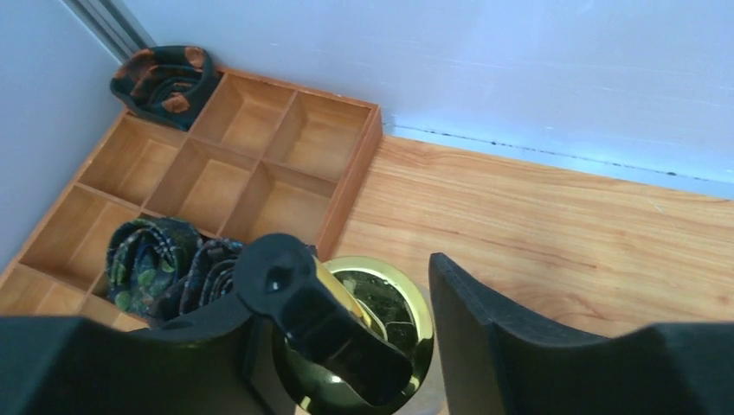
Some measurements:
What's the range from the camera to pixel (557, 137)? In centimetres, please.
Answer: ~37.0 cm
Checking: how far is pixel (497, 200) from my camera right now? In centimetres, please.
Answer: ~36.6 cm
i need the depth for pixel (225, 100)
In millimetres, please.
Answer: ~404 mm
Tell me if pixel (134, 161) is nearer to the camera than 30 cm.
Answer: no
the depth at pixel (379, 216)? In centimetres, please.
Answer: ~37.1 cm
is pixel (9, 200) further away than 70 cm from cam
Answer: no
